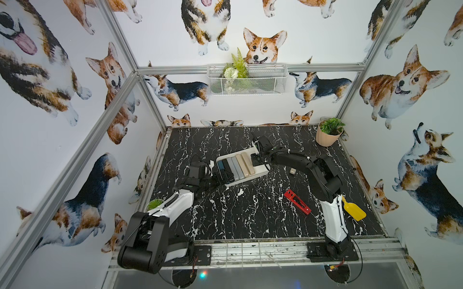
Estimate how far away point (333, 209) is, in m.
0.596
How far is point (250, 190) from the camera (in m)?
0.943
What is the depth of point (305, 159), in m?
0.624
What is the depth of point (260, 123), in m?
1.279
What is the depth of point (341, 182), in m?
0.584
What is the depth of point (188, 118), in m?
1.219
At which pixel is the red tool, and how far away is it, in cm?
(289, 194), 90.7 cm
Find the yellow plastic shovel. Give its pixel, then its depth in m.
(353, 209), 0.872 m
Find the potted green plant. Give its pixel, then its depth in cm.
(329, 130), 103.2 cm
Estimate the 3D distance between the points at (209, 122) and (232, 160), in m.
0.385
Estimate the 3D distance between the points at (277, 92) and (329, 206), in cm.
58.8
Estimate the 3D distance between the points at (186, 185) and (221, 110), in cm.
64.4
